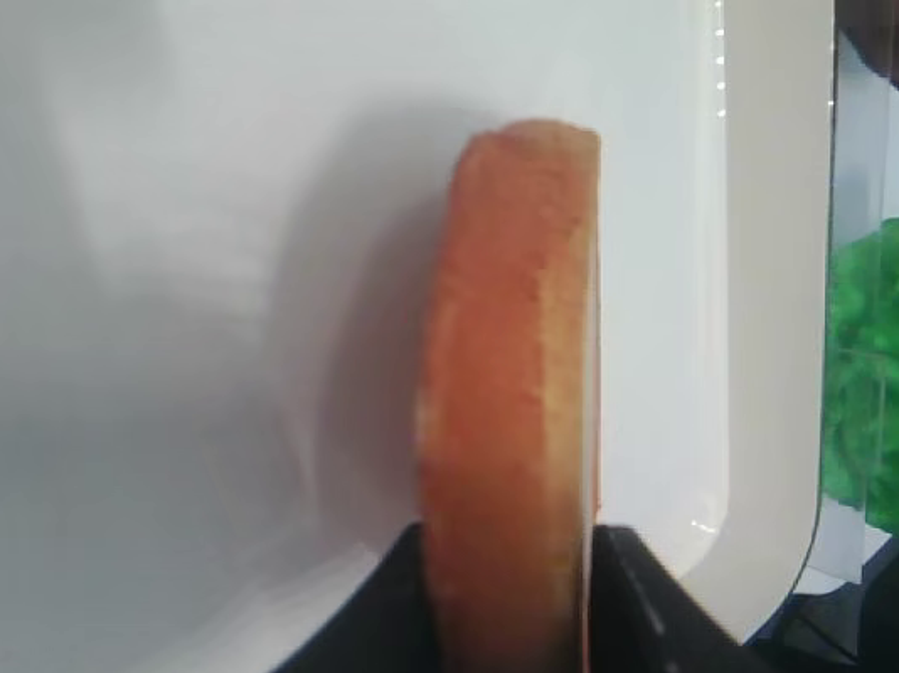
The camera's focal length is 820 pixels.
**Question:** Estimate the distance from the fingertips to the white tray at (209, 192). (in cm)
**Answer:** 7.2 centimetres

